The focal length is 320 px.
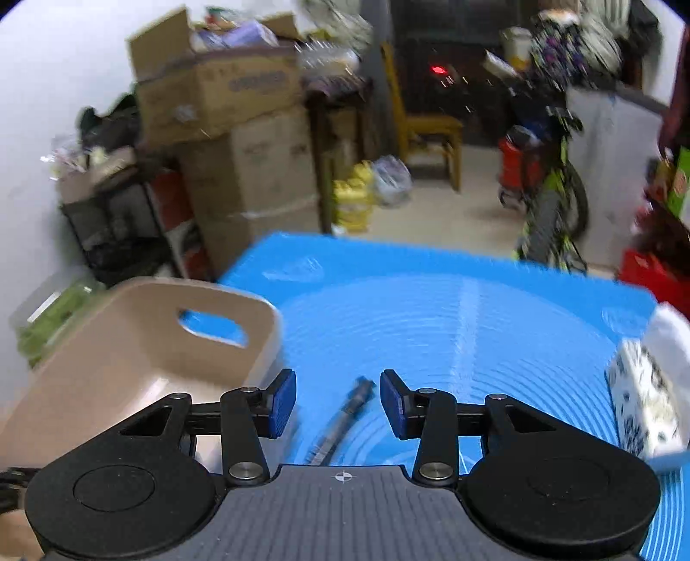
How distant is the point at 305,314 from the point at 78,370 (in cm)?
26.0

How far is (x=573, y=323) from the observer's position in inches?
12.58

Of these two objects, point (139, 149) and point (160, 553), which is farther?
point (139, 149)

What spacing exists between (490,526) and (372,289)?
1.215 feet

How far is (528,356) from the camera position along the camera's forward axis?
296mm

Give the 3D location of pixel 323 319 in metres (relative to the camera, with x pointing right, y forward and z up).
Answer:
(-0.023, 0.374, -0.017)

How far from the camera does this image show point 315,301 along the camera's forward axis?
0.400m

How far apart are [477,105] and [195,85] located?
8.557ft

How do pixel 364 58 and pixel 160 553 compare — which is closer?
pixel 160 553

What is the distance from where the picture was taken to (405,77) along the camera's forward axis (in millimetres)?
2204

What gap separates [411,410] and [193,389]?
27.7 centimetres

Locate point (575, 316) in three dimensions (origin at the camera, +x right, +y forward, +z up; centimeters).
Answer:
(29.0, 32.8, -1.4)

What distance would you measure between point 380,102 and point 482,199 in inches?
32.90

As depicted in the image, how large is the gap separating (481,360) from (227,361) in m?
0.246

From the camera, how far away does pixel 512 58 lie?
60.56 inches

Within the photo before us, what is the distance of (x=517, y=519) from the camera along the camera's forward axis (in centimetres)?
3.9

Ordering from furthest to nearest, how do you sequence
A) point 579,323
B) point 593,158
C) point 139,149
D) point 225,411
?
point 593,158 > point 139,149 > point 579,323 > point 225,411

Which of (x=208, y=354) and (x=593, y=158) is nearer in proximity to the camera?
(x=208, y=354)

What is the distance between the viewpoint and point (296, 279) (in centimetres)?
44.0

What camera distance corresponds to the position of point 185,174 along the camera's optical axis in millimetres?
849

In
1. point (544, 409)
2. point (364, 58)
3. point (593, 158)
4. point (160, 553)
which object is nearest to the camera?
point (160, 553)

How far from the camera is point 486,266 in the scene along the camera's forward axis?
424mm

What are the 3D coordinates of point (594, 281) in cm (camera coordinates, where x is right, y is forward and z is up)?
(37.5, 37.5, 3.5)
